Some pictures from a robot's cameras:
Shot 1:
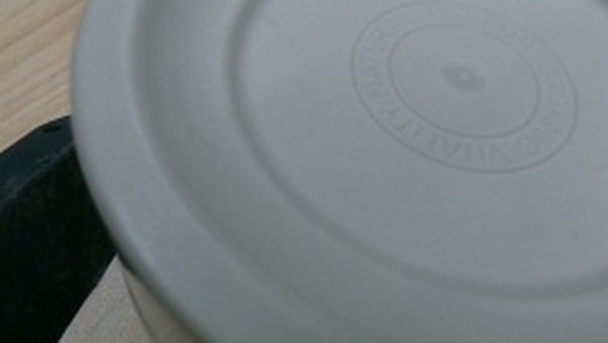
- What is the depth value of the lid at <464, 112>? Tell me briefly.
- Close to 0.054 metres.
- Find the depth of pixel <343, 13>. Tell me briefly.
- Close to 0.059 metres.
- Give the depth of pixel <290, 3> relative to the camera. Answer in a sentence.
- The camera is 0.059 metres from pixel <290, 3>.
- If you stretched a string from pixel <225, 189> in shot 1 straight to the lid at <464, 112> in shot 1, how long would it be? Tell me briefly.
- Roughly 0.026 metres in a straight line.
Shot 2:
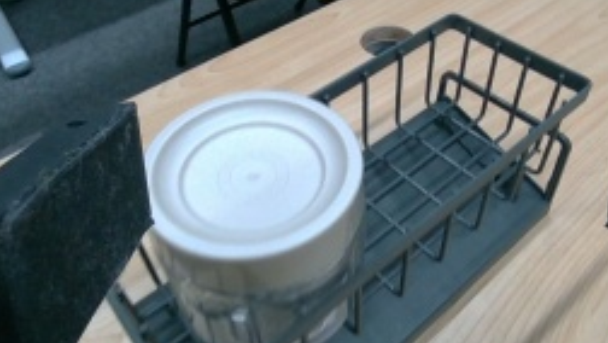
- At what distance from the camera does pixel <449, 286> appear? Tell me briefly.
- Around 0.278 metres.
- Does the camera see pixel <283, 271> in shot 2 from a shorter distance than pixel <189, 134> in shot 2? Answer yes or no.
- Yes
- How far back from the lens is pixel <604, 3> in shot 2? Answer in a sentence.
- It's roughly 0.469 metres from the lens.
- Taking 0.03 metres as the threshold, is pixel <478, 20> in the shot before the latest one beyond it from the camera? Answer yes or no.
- Yes
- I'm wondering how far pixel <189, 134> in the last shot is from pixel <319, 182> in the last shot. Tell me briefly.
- About 0.054 metres, straight-line.
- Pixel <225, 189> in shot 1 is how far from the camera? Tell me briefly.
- Estimated at 0.044 metres.
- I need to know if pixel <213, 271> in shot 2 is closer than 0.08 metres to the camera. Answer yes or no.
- No
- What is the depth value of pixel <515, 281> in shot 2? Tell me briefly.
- 0.292 metres or so.
